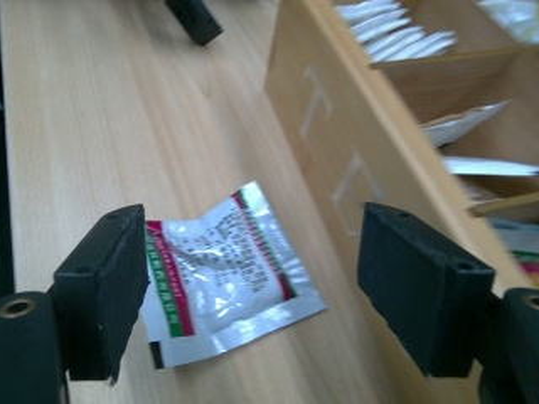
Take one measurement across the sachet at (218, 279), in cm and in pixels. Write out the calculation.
Physical size ~ 6.2 cm
Endpoints: (196, 219), (243, 344)
Apparent size = sqrt((243 - 196)**2 + (344 - 219)**2) = 134 px
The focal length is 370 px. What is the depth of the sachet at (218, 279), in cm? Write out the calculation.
Depth = focal length * physical size / apparent size = 370 * 6.2 / 134 = 17.1 cm
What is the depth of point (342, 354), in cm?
15.8
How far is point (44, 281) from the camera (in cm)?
16.9
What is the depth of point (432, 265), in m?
0.070
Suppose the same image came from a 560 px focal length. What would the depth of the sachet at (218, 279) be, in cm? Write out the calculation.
Depth = focal length * physical size / apparent size = 560 * 6.2 / 134 = 25.9 cm
